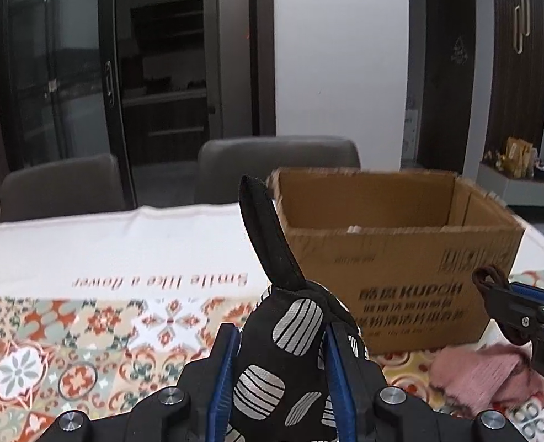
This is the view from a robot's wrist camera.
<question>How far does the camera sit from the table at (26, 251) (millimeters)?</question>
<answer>around 545 mm</answer>
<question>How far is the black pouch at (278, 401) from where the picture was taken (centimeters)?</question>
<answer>around 9.8 cm</answer>
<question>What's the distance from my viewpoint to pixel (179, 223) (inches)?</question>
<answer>around 24.6 in</answer>
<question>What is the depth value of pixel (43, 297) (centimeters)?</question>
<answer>around 41.9 cm</answer>
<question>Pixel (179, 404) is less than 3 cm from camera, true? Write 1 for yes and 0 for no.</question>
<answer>0</answer>
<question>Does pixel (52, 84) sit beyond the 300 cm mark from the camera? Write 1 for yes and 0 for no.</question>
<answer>0</answer>
